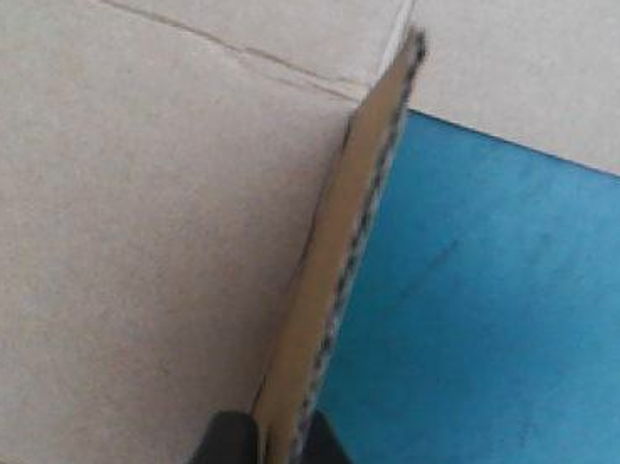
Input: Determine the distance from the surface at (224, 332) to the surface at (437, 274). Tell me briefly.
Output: About 4.6 centimetres, straight-line.
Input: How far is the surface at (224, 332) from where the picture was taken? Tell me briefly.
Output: Maybe 17.3 centimetres.
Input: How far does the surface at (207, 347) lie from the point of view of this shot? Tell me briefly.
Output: 17.4 centimetres.
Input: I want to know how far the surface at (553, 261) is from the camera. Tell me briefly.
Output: Depth: 16.6 centimetres.
